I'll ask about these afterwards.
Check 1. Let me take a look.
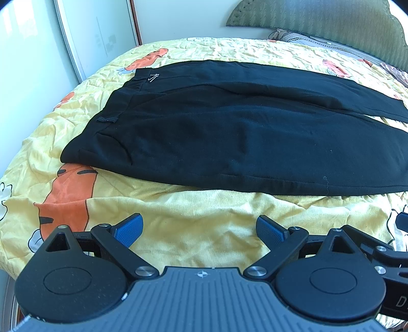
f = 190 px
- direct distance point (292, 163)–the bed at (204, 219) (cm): 11.4
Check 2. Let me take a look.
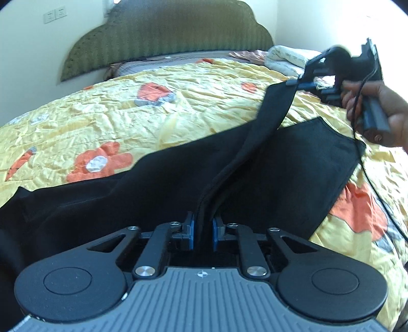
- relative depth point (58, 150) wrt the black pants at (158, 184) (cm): 8.4
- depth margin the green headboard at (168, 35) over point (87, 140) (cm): 91.1
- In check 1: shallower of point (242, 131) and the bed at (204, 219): bed at (204, 219)
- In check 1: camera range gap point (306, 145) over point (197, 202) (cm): 5.2
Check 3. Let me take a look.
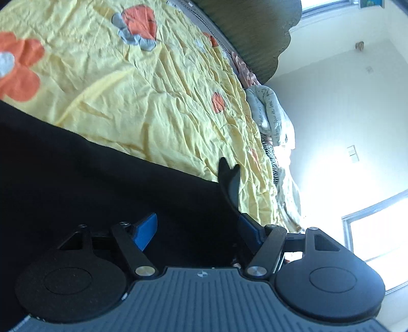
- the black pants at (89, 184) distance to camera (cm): 13.2
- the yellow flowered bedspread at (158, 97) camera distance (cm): 24.5
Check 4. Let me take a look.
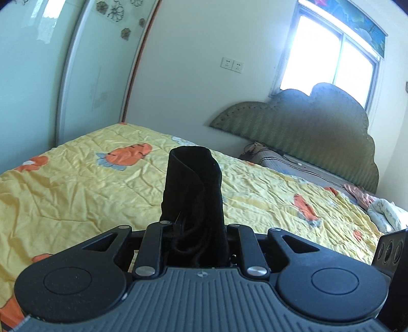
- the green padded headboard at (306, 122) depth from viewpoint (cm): 143.5
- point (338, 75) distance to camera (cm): 131.1
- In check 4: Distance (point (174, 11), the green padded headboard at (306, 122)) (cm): 152.2
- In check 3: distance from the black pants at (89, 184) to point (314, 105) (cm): 217.8
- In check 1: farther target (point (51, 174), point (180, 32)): point (180, 32)
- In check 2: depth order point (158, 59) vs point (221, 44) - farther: point (221, 44)
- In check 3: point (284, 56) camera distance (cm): 163.8
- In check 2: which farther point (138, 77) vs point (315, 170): point (138, 77)
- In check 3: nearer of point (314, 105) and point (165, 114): point (165, 114)
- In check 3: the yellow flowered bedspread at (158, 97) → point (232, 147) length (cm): 22.0
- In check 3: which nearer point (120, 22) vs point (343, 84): point (120, 22)
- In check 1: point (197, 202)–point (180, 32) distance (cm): 163.5
